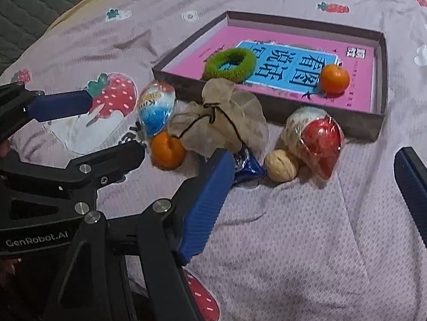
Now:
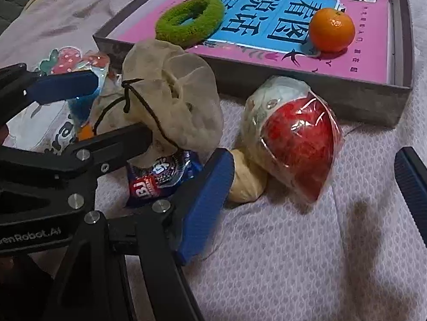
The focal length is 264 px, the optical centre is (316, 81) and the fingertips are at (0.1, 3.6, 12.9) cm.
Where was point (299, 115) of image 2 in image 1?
[322, 126]
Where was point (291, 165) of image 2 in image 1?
[317, 153]
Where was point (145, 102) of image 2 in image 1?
[228, 118]
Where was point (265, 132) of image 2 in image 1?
[303, 135]
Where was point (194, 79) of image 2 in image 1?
[250, 106]
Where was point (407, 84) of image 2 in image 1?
[383, 112]
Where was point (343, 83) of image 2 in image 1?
[343, 112]
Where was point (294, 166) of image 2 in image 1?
[319, 154]
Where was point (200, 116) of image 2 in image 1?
[254, 129]
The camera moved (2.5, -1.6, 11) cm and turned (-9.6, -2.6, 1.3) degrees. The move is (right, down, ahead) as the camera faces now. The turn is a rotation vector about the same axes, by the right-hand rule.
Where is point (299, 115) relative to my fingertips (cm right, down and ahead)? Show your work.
Match in image 1: (322, 126)
Lens distortion: small
Corrected for the turn = (322, 126) rotated by (9.6, 2.6, -1.3) degrees = (334, 81)
Parallax in x = 334 - 299 = 35 px
Pixels from centre = 334 - 316 = 18 px
Depth = (focal length · move right - pixels from centre · move ahead) / parallax = (264 · 2.5 - 18 · 11) / 35 = (660 - 198) / 35 = 462 / 35 = 13.2 cm
Right of the camera = (x - centre x) · depth / focal length = (299 - 316) · 13.2 / 264 = -0.8 cm
Down from the camera = (y - centre y) · depth / focal length = (115 - 81) · 13.2 / 264 = 1.7 cm
From the fingertips = (right, down, depth) - fingertips = (-0.8, 1.7, 13.2) - (0.1, 3.6, 12.9) = (-0.9, -1.9, 0.3) cm
Between the fingers? no
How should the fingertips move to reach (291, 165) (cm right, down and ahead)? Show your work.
Match in image 1: (317, 153)
Lens distortion: small
Corrected for the turn = (317, 153) rotated by (9.6, 2.6, -1.3) degrees = (330, 107)
Parallax in y = 107 - 165 = -58 px
Pixels from centre = 107 - 81 = 26 px
Depth = (focal length · move down - pixels from centre · move ahead) / parallax = (264 · (-1.6) - 26 · 11) / (-58) = (-422.4 - 286) / (-58) = -708.4 / (-58) = 12.2 cm
Right of the camera = (x - centre x) · depth / focal length = (291 - 316) · 12.2 / 264 = -1.2 cm
Down from the camera = (y - centre y) · depth / focal length = (165 - 81) · 12.2 / 264 = 3.9 cm
From the fingertips = (right, down, depth) - fingertips = (-1.2, 3.9, 12.2) - (0.1, 3.6, 12.9) = (-1.3, 0.3, -0.7) cm
Between the fingers? yes
